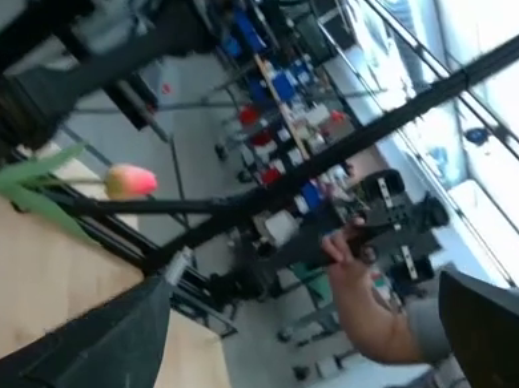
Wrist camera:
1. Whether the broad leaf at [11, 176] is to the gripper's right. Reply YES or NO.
NO
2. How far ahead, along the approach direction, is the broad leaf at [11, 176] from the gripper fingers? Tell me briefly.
Something like 22.9 centimetres.
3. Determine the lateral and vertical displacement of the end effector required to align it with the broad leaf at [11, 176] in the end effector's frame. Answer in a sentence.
Shift 20.8 centimetres left and 3.4 centimetres down.
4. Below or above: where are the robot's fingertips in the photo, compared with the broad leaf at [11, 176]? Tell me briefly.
The robot's fingertips appear below the broad leaf at [11, 176] in the photo.
